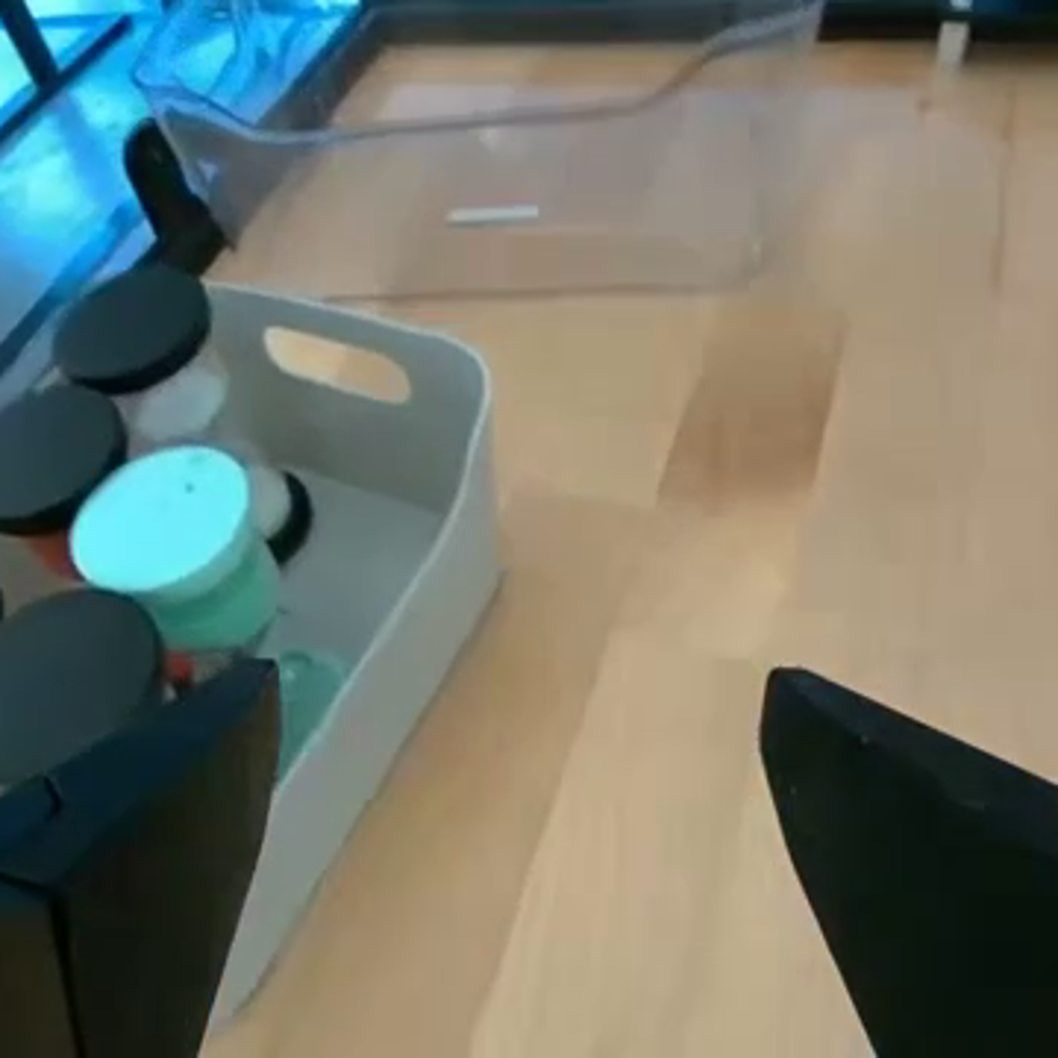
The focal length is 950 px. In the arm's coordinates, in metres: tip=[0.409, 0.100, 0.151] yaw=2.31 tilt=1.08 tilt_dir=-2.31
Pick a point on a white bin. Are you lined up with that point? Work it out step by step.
White bin: at (318, 427)
Spot straight below the gripper: (588, 1049)
Offset right in the image ≈ -0.072 m
Offset up in the image ≈ 0.193 m
Image right, in the arm's axes = (cos(yaw), sin(yaw)) = (cos(2.31), sin(2.31)) = (-0.674, 0.739)
Image up, in the arm's axes = (-sin(yaw), cos(yaw)) = (-0.739, -0.674)
Move = offset right × image right + offset up × image up = -0.072 × (-0.674, 0.739) + 0.193 × (-0.739, -0.674) = (-0.094, -0.183) m
Goal = tip + move = (0.409, 0.100) + (-0.094, -0.183) = (0.315, -0.083) m
Distance to move = √((-0.094)² + (-0.183)²) = 0.206 m
Lined up (within 0.02 m)? 0.206 ≥ 0.02, so no
